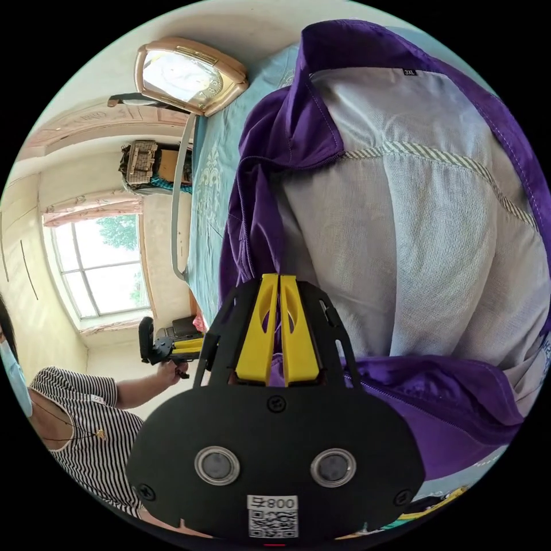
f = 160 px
| camera-to-surface at (x=399, y=197) distance | 3.4 inches |
| depth of the surface at (x=399, y=220) | 3.6 inches |
| depth separation the surface at (x=284, y=179) to the surface at (x=147, y=291) | 75.2 inches |
| the surface at (x=171, y=293) depth value | 92.7 inches |
